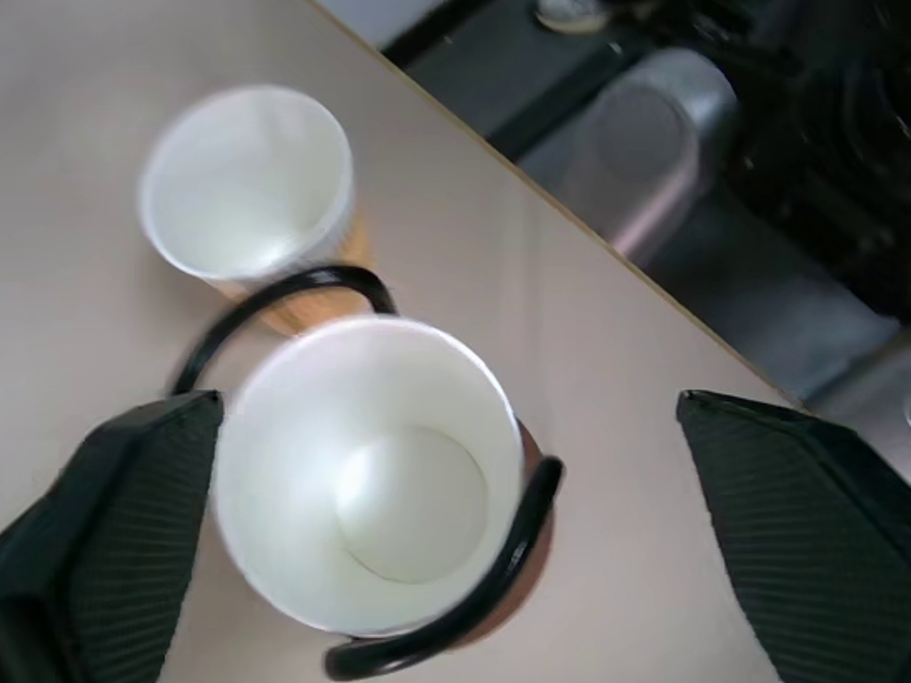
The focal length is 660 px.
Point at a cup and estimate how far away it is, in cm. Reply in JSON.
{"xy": [247, 199], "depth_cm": 25.2}
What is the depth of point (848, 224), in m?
0.351
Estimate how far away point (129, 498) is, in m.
0.070
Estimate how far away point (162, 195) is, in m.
0.227
